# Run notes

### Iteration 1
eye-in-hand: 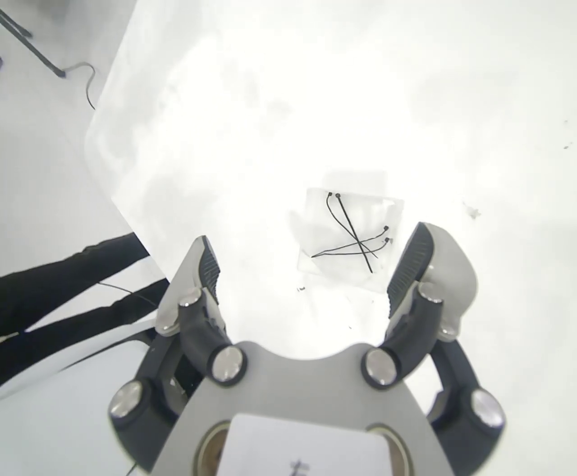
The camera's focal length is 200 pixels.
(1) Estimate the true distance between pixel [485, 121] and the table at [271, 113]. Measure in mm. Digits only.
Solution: 220
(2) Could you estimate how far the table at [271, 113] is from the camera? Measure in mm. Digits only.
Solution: 249
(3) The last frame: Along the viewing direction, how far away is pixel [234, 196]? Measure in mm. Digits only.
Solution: 286
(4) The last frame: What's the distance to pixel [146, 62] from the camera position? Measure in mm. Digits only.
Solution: 304

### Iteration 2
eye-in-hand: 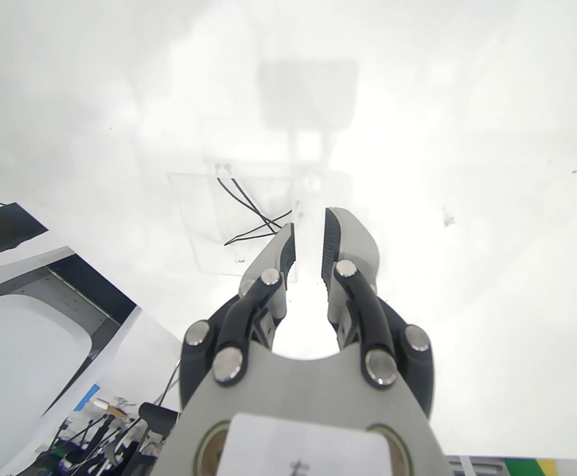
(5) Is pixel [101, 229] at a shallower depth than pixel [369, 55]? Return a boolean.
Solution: false

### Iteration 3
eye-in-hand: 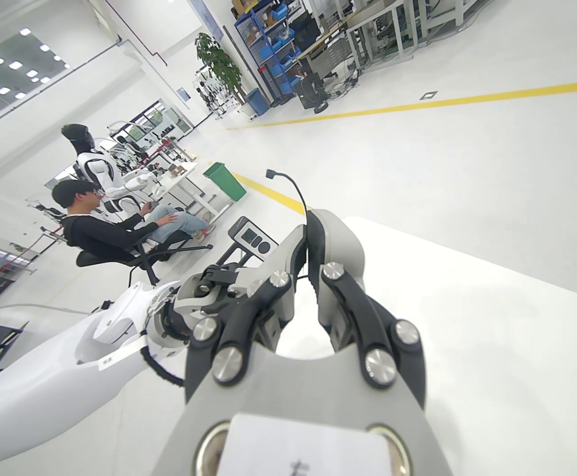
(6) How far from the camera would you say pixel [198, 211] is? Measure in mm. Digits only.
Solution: 2939
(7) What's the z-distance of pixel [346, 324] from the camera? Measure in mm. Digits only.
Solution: 75
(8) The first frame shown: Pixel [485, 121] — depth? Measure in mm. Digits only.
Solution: 180
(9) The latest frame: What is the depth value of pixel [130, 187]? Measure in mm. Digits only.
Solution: 2025

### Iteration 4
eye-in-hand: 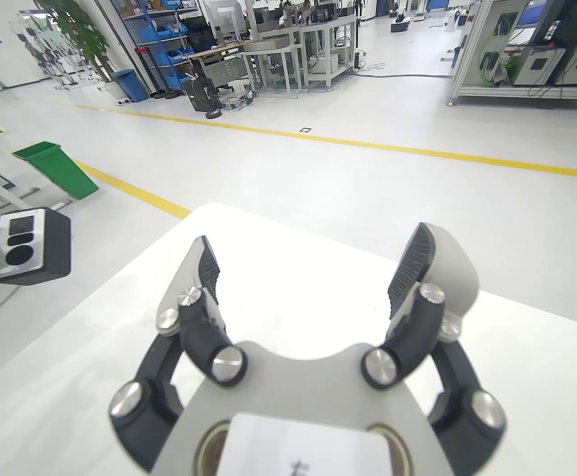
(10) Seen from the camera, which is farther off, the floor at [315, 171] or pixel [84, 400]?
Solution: floor at [315, 171]
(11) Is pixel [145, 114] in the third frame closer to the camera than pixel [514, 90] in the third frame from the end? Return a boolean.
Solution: false
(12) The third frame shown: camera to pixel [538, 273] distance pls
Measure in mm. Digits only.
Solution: 790
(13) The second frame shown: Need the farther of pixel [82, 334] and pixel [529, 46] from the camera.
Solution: pixel [82, 334]
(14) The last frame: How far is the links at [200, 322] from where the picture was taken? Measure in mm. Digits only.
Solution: 71
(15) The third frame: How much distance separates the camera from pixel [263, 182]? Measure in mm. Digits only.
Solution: 2534
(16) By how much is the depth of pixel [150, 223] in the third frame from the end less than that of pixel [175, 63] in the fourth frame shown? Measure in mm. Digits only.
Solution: 3632
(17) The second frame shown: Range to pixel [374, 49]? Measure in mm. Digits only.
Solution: 125
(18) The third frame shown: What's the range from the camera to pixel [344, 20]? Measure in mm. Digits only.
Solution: 3072
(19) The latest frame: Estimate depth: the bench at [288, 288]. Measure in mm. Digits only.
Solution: 372
